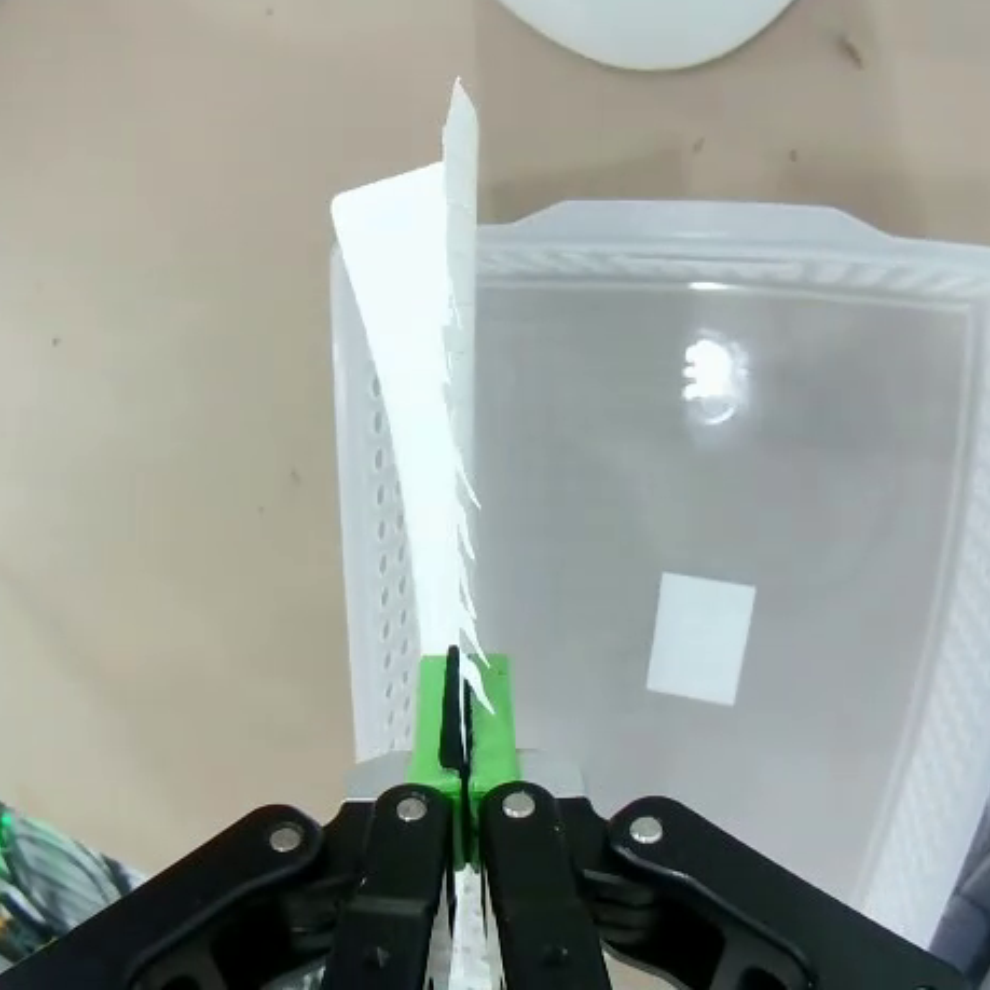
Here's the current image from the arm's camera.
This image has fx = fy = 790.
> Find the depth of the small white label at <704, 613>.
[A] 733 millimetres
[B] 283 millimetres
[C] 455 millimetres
B
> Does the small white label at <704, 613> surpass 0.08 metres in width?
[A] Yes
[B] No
B
